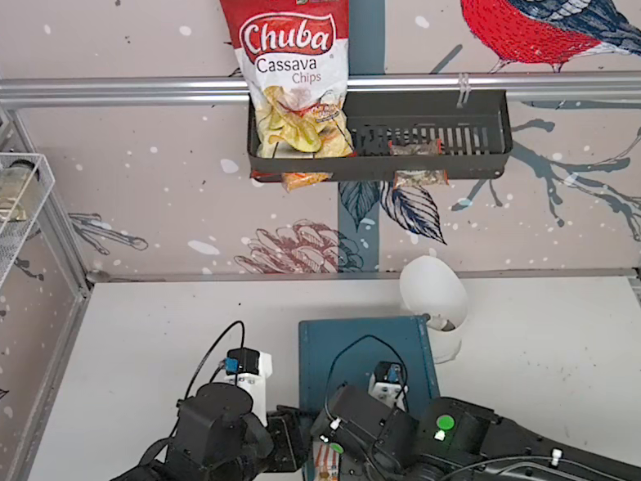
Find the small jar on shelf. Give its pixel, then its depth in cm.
(9, 201), 84.3 cm
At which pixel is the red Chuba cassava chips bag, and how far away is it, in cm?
(293, 38), 82.2 cm
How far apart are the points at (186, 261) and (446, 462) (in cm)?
88.7
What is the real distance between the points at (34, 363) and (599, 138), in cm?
113.3
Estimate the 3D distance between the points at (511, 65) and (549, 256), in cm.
43.2
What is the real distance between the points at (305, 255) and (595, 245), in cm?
60.0
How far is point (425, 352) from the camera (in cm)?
82.5
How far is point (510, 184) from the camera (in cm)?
115.0
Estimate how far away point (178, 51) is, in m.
0.911
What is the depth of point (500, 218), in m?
1.196
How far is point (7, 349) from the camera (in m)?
1.026
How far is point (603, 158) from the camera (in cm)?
110.7
